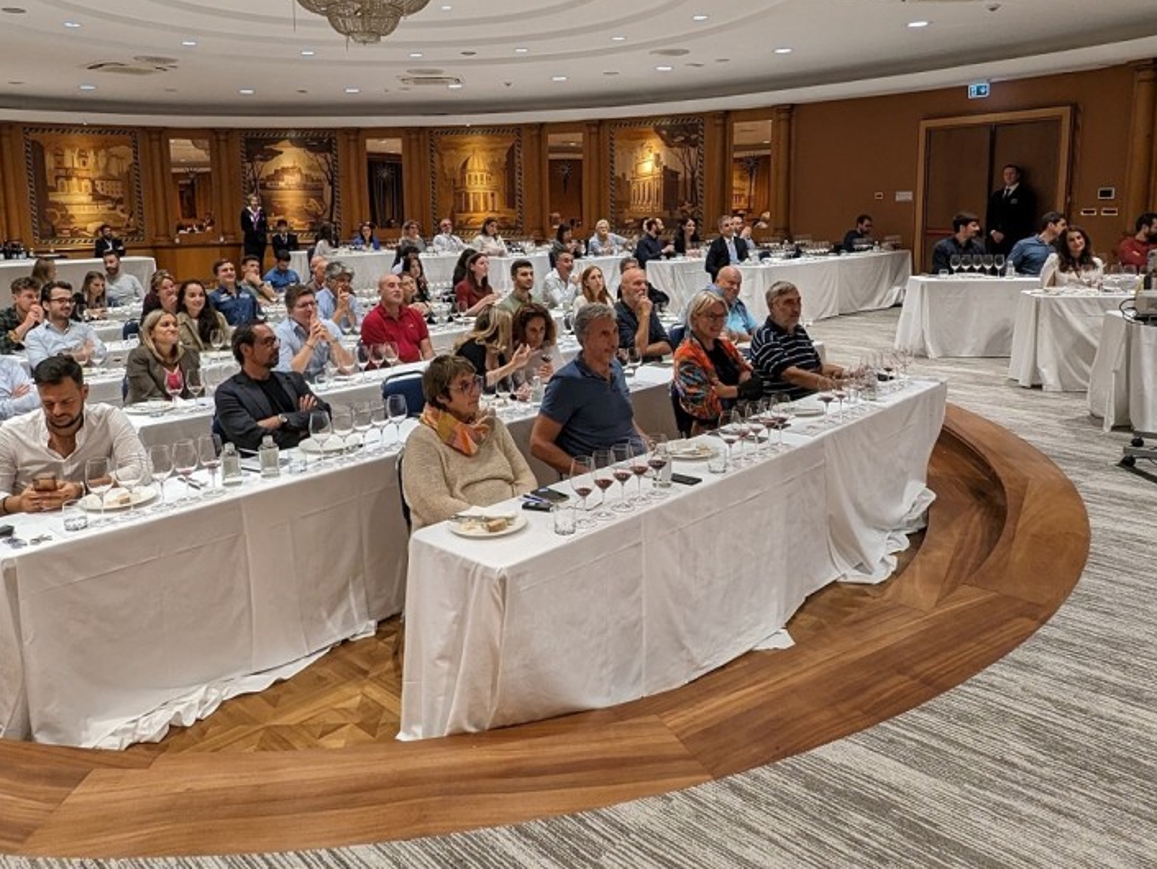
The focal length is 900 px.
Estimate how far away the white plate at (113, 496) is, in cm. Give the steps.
Opposite edges: (78, 502), (158, 496)
Physical span ≈ 31.0 cm
Span in pixels = √((158 - 78)² + (502 - 496)²) = 80 px
Distance from the camera = focal length × physical span / span in pixels = 900 × 31.0 / 80 = 348.8 cm
